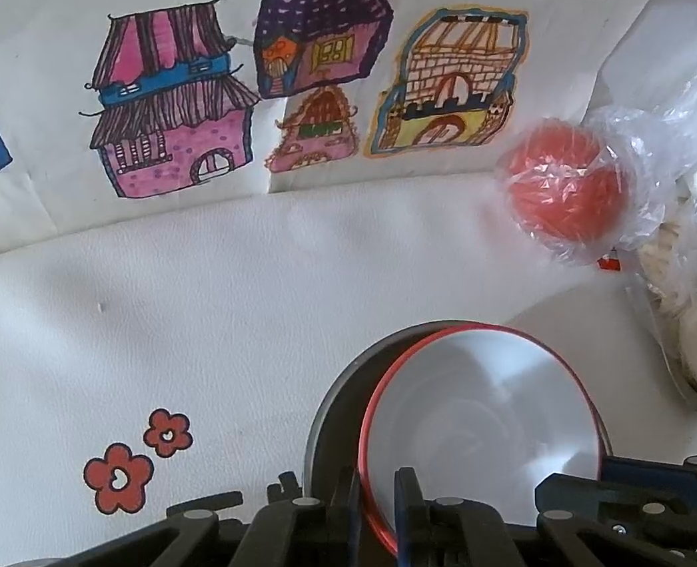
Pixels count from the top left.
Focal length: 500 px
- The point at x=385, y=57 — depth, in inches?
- The z-distance from the camera to the point at x=385, y=57 is 8.6 in.
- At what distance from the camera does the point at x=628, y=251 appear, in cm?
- The depth of the point at x=628, y=251 is 27.3 cm.
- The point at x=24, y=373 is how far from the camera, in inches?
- Along the camera's viewing axis, the point at x=24, y=373 is 7.8 in out.
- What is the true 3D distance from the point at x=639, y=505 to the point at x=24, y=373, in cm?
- The segment joining the point at x=639, y=505 and the point at x=24, y=373 has a length of 25.5 cm.
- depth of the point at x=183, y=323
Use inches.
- Measured from the camera, the point at x=183, y=323 is 8.9 in away.
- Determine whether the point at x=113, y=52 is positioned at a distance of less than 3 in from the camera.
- No
